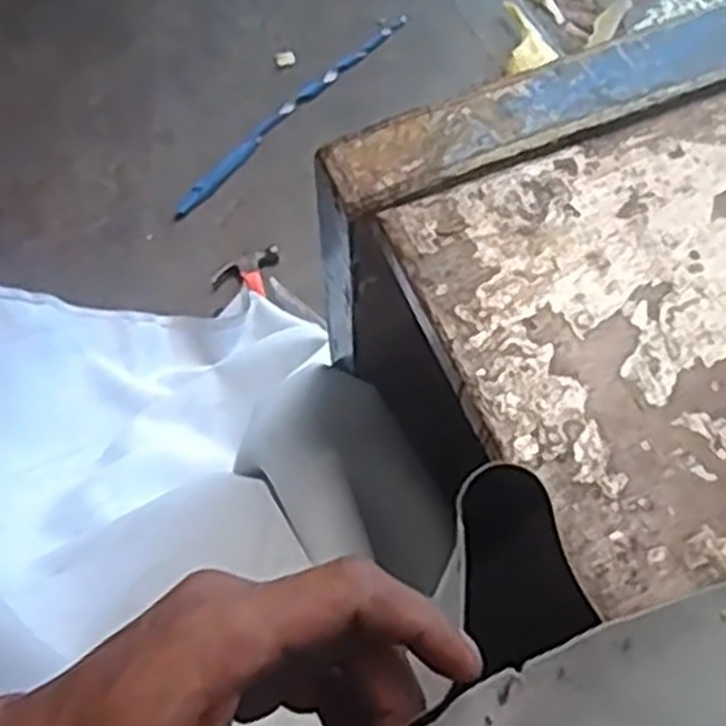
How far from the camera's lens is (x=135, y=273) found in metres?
1.269

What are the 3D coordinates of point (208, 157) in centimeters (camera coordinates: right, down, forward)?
(-23.1, -31.0, 135.8)

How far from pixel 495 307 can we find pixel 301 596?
22.4cm

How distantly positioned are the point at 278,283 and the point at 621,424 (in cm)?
87.4

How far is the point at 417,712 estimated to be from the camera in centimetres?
28.9

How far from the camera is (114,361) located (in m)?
1.108

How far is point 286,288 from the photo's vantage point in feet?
4.139

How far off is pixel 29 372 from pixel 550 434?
2.504 feet

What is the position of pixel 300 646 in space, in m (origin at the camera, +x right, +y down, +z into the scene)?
(-0.018, 0.080, 0.267)

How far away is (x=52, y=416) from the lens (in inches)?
40.41

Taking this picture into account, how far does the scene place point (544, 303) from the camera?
0.455 meters

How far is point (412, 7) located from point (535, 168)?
1.057 metres

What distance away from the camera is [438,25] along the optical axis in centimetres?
140.9

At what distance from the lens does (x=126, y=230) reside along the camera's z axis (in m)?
1.299

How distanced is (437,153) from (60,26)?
1.147m

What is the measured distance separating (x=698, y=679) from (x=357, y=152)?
0.301 metres

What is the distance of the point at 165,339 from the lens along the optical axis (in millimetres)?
1149

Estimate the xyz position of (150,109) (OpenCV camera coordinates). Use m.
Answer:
(-0.326, -0.391, 1.385)
